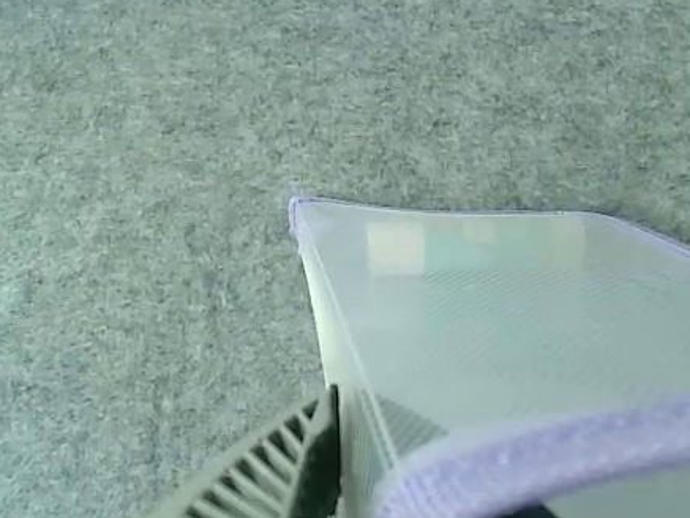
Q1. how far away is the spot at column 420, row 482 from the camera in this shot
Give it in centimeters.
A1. 9.4 centimeters.

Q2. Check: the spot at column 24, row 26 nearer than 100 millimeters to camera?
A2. No.

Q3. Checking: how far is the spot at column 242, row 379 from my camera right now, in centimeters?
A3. Its depth is about 28.1 centimeters.

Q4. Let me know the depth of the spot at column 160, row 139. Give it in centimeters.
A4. Close to 32.6 centimeters.

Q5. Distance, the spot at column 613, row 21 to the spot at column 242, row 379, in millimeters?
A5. ~231 millimeters

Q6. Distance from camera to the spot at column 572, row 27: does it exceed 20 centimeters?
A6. Yes.

